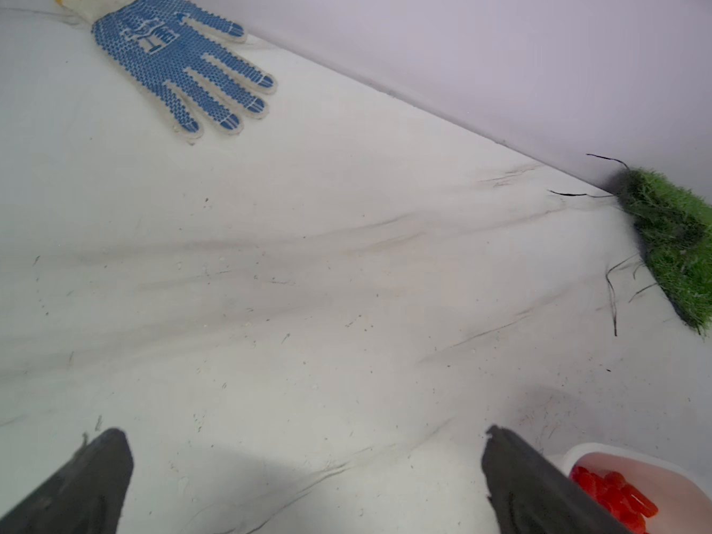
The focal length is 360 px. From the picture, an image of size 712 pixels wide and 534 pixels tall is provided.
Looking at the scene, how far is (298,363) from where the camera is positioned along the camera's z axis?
28.7 centimetres

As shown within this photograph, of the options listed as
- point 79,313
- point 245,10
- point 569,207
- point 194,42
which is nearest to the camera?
point 79,313

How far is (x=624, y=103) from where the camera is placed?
0.475 m

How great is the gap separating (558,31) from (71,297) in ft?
1.730

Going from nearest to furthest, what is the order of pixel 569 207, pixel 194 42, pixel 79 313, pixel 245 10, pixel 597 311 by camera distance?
pixel 79 313, pixel 194 42, pixel 245 10, pixel 597 311, pixel 569 207

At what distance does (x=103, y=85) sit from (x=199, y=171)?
0.395ft

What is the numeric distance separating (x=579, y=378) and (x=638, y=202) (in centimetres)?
27.1

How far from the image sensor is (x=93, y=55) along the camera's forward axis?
0.306 metres

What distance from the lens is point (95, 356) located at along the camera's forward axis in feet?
0.755

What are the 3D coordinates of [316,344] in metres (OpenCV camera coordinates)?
(-0.035, 0.059, 0.298)

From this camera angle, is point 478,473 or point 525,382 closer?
point 478,473

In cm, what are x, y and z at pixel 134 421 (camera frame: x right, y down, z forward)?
(-14.8, 9.6, 22.8)

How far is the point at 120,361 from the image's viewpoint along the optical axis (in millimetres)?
235

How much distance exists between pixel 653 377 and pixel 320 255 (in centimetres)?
39.3

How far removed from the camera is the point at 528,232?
455 mm

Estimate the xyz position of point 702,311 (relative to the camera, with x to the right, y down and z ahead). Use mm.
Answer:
(425, 49, 507)

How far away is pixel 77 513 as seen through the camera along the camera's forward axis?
68 mm

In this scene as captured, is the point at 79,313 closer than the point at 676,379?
Yes

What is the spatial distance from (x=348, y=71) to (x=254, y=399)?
37.5 cm

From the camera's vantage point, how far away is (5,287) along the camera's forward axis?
220 mm

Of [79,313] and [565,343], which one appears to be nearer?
[79,313]

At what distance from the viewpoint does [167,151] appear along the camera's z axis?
0.303 meters

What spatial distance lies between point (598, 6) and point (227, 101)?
0.393 m
